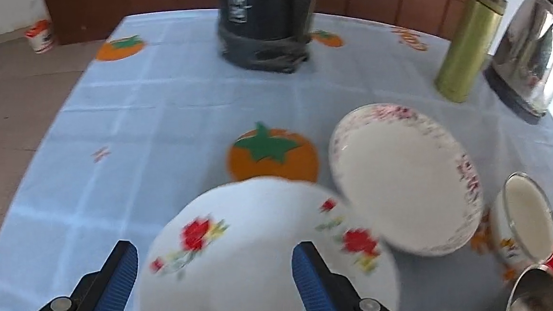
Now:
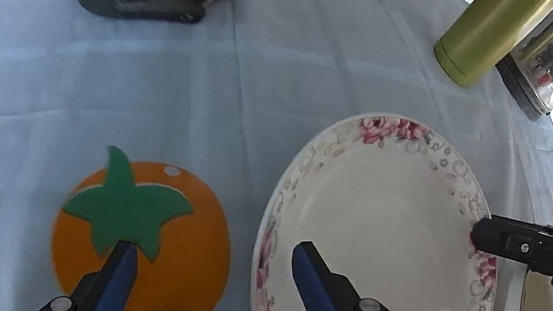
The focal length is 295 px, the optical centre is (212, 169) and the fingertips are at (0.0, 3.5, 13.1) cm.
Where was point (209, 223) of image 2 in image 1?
[308, 151]
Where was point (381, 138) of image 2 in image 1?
[388, 118]
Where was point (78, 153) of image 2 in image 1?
[240, 123]
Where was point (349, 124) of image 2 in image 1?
[368, 107]
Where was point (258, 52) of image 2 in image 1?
[325, 86]
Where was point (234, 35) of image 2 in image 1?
[312, 79]
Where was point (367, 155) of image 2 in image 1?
[382, 127]
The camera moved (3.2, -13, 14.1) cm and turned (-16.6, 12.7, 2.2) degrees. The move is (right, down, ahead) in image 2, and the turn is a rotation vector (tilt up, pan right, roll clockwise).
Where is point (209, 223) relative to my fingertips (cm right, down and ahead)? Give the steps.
Match in image 1: (308, 151)
Lens distortion: small
Without the rotation = (308, 151) rotated by (16.6, -12.7, -2.2) degrees = (240, 61)
Parallax in y = 61 - 223 = -162 px
Pixels from centre = 61 - 169 = -108 px
Depth = (focal length * move down - pixels from centre * move ahead) / parallax = (295 * (-13) - (-108) * 14.1) / (-162) = (-3835 - (-1522.8)) / (-162) = -2312.2 / (-162) = 14.3 cm
Right of the camera = (x - centre x) * depth / focal length = (209 - 212) * 14.3 / 295 = -0.1 cm
Down from the camera = (y - centre y) * depth / focal length = (223 - 169) * 14.3 / 295 = 2.6 cm
From the fingertips = (right, down, depth) - fingertips = (-0.1, 2.6, 14.3) - (0.0, 3.5, 13.1) = (-0.1, -0.9, 1.2) cm
Between the fingers? maybe
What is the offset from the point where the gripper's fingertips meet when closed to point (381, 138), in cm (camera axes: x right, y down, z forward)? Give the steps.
Match in image 1: (388, 118)
Lens distortion: too large to triangulate
Estimated depth: about 14.9 cm
Right of the camera: about 9.7 cm
Down from the camera: about -1.8 cm
From the fingertips = (right, down, depth) - fingertips = (9.7, -1.8, 14.9) - (0.0, 3.5, 13.1) = (9.7, -5.3, 1.8) cm
Between the fingers? no
